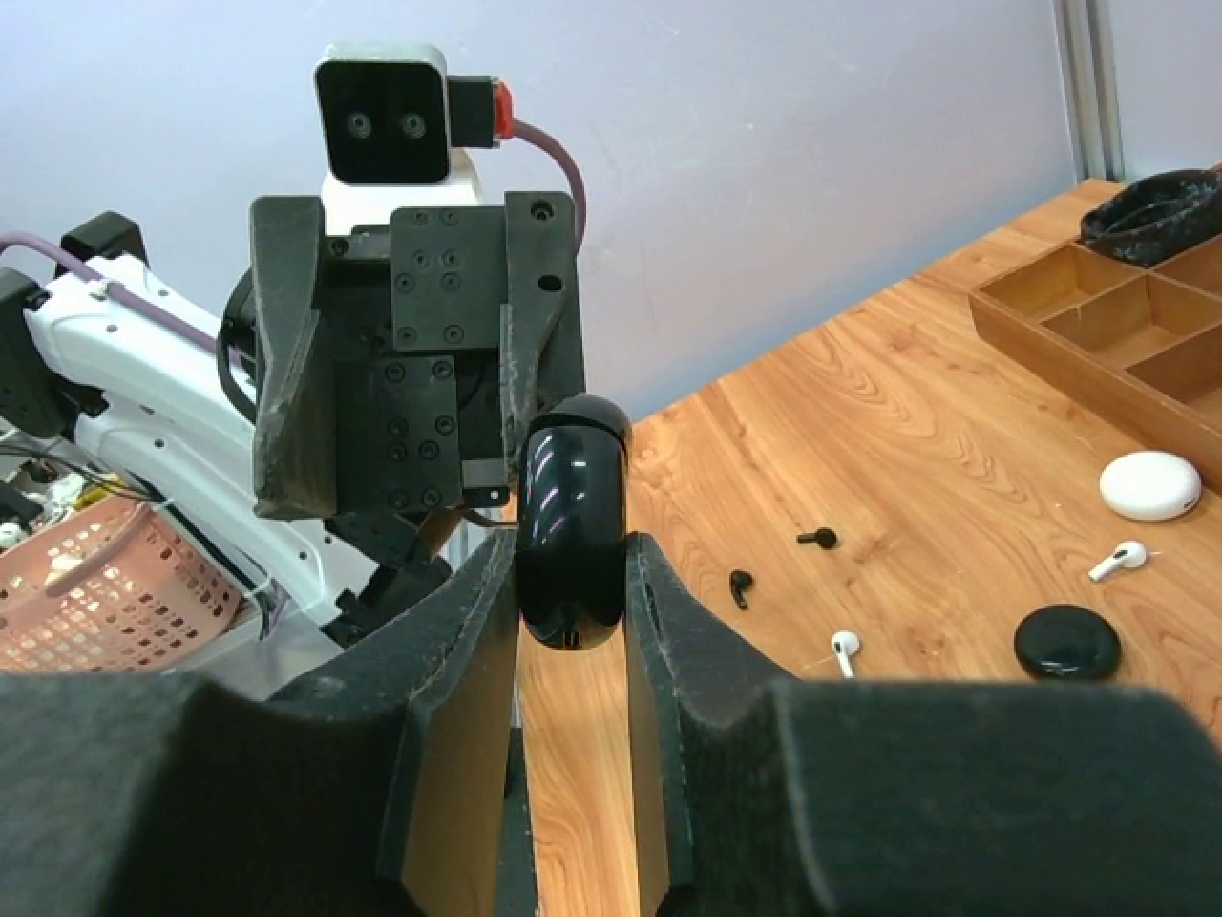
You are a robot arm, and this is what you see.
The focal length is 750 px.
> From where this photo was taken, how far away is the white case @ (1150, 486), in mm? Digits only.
435
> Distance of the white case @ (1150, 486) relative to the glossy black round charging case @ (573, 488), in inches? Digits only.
17.6
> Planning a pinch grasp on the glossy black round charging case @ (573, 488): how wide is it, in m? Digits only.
0.019
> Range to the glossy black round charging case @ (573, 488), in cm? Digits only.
13.2
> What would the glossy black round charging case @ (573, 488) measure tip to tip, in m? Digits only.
0.048
